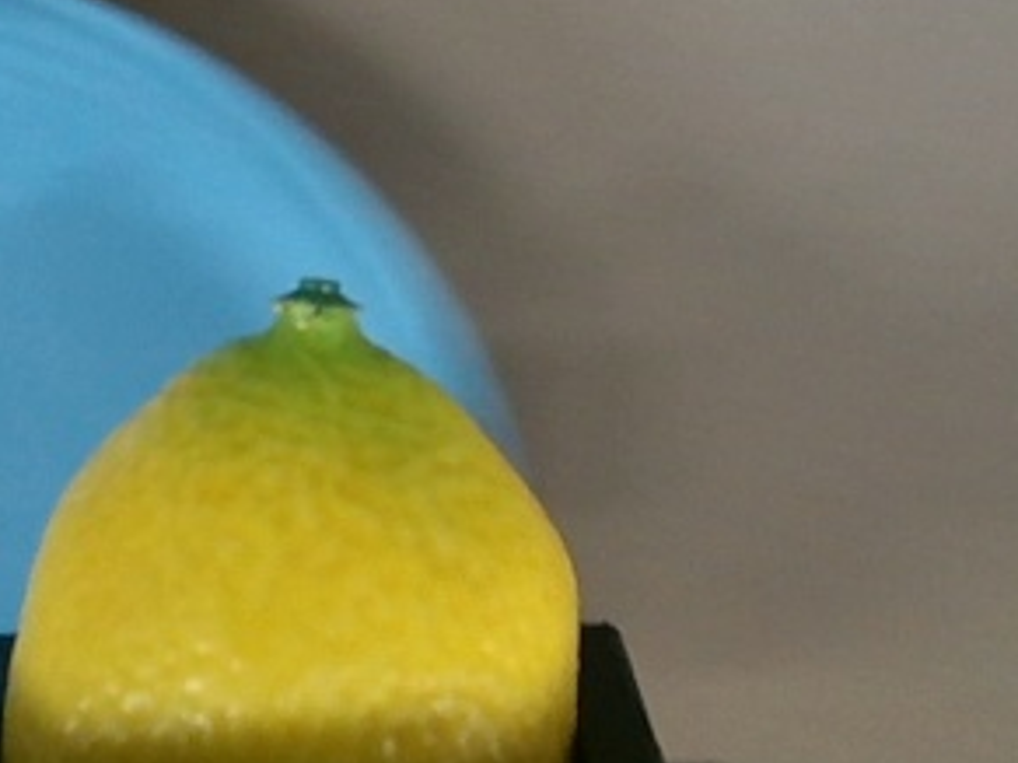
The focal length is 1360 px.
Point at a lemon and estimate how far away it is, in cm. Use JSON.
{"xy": [292, 708], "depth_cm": 12.4}
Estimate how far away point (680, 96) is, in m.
0.215
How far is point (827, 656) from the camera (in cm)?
24.3
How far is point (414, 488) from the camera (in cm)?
14.1
